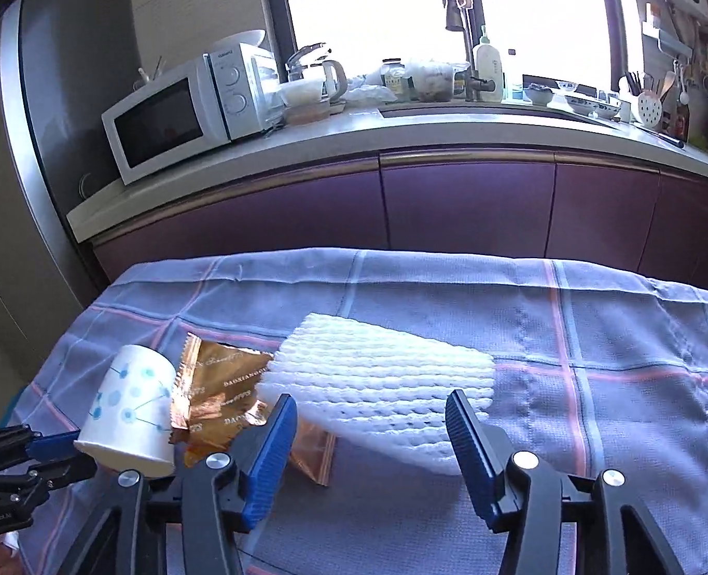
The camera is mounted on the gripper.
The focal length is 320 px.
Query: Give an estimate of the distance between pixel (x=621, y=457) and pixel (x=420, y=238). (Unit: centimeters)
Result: 52.2 cm
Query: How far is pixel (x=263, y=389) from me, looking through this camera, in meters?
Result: 0.148 m.
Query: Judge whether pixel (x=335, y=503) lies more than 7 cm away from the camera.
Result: Yep
